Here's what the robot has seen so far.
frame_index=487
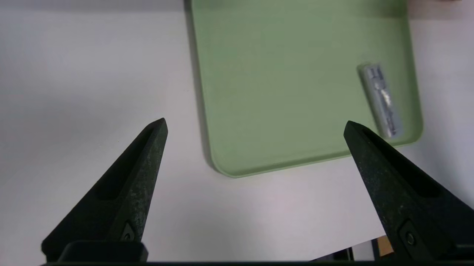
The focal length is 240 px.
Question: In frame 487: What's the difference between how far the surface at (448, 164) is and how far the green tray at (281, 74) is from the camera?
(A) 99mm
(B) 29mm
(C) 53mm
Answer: (A)

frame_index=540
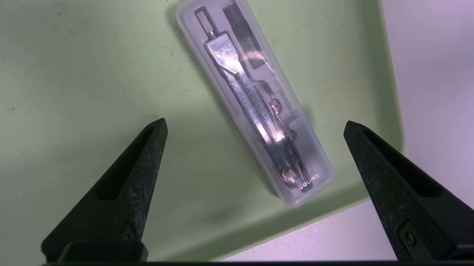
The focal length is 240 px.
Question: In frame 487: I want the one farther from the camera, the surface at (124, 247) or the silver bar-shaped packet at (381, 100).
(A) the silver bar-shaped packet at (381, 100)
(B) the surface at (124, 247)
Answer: (A)

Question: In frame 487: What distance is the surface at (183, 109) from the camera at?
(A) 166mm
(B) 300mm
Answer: (B)

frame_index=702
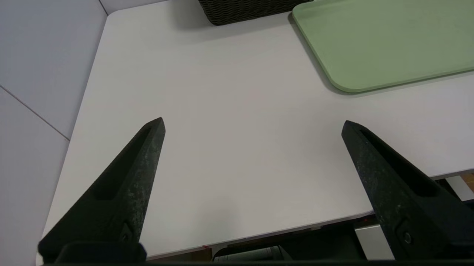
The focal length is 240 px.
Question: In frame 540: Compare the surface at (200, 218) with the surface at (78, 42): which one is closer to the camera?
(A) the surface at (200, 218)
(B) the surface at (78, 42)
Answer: (B)

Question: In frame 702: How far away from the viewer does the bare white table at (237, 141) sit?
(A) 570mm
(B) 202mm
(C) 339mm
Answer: (C)

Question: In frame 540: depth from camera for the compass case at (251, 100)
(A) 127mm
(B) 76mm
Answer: (A)

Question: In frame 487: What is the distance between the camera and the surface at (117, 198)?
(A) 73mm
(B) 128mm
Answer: (A)

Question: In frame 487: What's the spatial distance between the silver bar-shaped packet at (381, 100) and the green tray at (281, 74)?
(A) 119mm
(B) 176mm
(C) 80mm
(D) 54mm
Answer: (B)

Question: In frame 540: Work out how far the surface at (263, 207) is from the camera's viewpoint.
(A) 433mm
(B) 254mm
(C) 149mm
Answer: (C)

